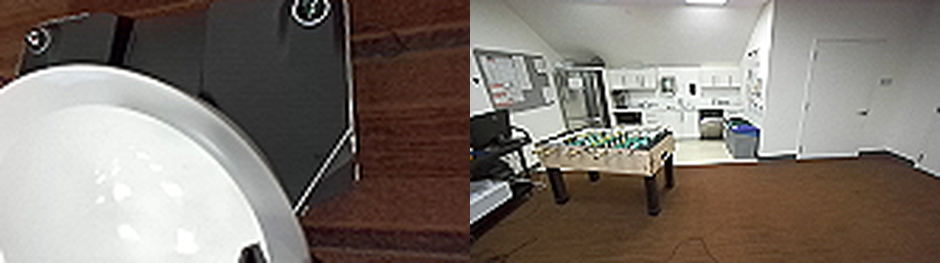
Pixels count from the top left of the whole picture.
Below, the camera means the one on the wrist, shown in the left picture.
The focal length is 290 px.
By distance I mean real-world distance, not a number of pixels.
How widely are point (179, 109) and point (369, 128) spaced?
0.626m

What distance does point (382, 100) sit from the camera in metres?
0.664

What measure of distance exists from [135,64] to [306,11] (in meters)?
0.335

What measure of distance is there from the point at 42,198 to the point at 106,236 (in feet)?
0.135

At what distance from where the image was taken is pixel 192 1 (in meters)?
0.819

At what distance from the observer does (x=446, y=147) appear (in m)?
0.624

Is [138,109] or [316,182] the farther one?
[316,182]

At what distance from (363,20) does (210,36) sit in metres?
0.424

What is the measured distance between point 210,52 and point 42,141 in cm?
35.6

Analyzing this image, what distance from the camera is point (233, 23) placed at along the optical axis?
1.541ft

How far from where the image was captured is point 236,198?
13.5cm

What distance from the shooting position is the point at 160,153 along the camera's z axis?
141 mm

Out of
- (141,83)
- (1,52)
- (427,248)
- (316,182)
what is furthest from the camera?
(1,52)

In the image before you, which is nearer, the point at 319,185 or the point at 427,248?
the point at 319,185

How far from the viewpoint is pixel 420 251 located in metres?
0.612

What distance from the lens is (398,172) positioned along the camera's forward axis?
2.100ft

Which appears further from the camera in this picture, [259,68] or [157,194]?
[259,68]

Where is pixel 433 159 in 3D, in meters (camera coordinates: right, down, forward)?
(0.430, 0.062, 0.627)

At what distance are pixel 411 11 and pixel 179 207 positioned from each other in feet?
2.475

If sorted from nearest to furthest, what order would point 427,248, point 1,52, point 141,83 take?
point 141,83, point 427,248, point 1,52

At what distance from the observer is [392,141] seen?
25.57 inches

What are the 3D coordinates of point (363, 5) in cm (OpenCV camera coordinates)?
(31.0, -30.8, 69.8)

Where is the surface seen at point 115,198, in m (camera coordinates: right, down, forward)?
(-0.063, 0.035, 0.151)
